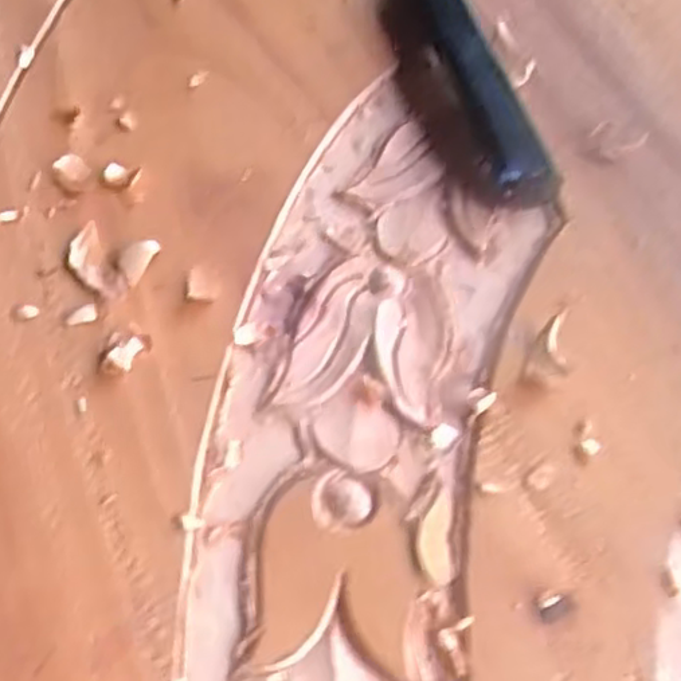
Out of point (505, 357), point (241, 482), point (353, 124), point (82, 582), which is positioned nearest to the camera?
point (82, 582)

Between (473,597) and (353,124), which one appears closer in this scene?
(473,597)

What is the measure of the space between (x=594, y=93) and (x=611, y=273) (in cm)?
9.8

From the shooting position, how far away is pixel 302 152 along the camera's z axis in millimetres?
394

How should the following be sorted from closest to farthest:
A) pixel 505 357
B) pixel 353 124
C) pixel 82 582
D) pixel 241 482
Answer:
pixel 82 582, pixel 241 482, pixel 505 357, pixel 353 124

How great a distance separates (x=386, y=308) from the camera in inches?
14.28

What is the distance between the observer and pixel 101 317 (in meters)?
0.342

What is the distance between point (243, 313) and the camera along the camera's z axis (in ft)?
1.154

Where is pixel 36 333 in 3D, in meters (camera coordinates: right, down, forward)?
(-0.119, -0.003, 0.336)

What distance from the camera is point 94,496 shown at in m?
0.306

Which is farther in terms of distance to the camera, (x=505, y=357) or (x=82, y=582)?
(x=505, y=357)

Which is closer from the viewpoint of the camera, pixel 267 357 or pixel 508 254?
pixel 267 357

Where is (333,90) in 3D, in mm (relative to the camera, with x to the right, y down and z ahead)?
(-4, -115, 415)

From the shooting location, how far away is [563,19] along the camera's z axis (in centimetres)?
44.9

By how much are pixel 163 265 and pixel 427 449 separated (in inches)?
5.02

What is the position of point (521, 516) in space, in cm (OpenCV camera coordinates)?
(6.3, 6.2, 32.4)

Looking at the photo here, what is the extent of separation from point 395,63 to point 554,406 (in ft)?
0.608

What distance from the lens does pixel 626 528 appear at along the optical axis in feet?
1.072

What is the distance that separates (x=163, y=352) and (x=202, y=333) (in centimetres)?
1.7

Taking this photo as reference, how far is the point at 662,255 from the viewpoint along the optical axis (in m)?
0.383

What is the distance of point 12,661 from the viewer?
0.275 m

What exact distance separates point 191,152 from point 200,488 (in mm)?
154

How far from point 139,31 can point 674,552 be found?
0.319 meters
